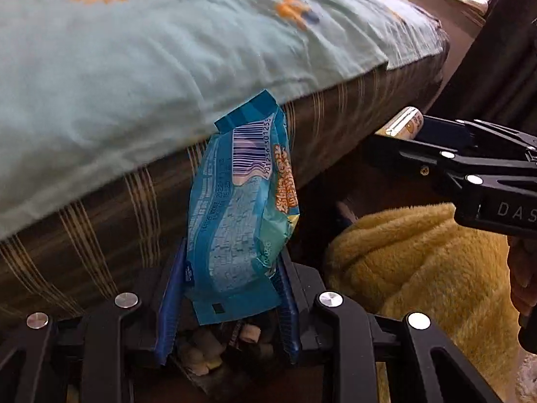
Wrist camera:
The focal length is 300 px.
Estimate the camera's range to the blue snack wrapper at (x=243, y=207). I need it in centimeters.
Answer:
11.5
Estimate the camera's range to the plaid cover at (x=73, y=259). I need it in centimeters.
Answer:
15.0
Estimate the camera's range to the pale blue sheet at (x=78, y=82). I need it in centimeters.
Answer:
14.1
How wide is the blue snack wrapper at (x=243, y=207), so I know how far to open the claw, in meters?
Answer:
0.045
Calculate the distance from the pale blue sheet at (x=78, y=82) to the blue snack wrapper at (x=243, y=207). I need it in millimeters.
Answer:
109
